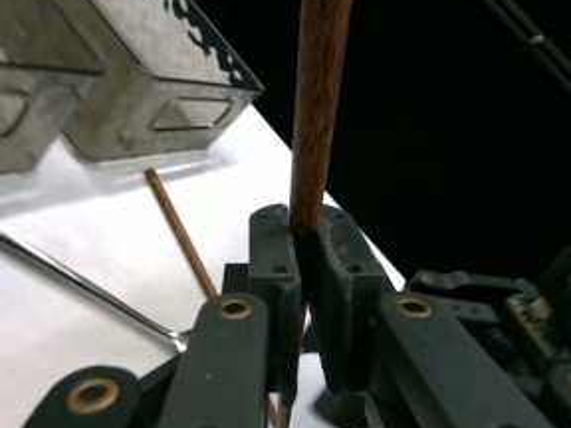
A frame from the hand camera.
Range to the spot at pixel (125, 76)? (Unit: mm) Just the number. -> 235
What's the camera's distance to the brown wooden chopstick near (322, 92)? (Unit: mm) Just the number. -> 76
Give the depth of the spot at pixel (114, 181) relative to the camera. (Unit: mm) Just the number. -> 277
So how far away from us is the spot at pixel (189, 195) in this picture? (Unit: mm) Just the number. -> 330
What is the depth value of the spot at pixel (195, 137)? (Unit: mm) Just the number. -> 348
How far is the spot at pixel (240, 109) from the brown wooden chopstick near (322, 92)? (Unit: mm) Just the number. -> 300
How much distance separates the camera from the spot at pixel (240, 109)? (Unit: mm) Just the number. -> 365
